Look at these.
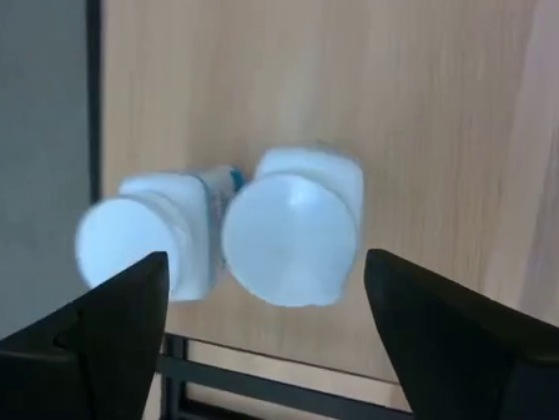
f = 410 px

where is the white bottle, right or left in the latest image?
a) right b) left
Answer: b
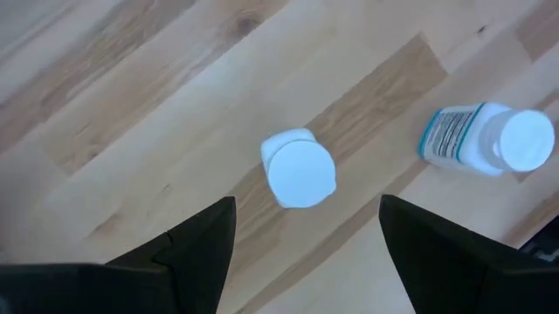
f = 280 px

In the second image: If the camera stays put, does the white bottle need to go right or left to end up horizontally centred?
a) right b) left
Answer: b
